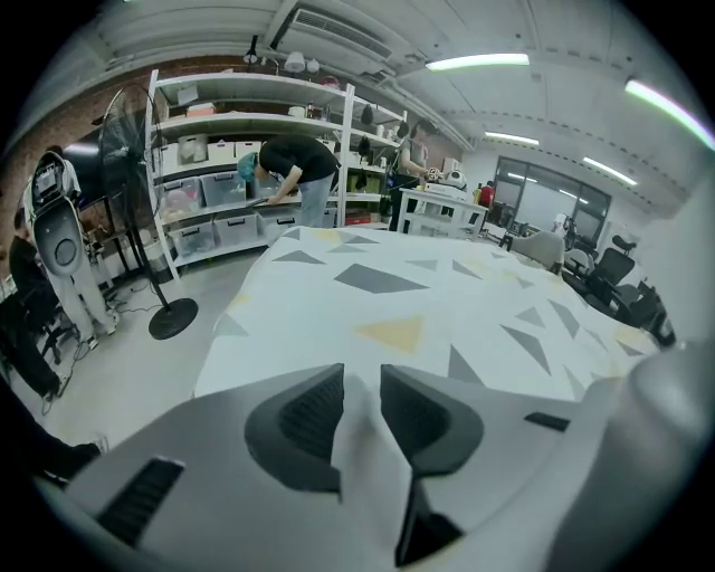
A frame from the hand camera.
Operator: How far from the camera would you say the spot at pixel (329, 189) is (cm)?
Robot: 117.9 centimeters.
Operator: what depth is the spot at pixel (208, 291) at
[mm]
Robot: 1117 millimeters.
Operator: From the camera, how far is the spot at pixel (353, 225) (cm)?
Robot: 247.3 centimeters.
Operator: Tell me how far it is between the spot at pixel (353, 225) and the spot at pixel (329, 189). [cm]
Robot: 131.4 centimeters.
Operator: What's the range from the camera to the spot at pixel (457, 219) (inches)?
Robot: 42.7 inches.
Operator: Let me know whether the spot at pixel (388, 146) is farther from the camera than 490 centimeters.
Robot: Nope.
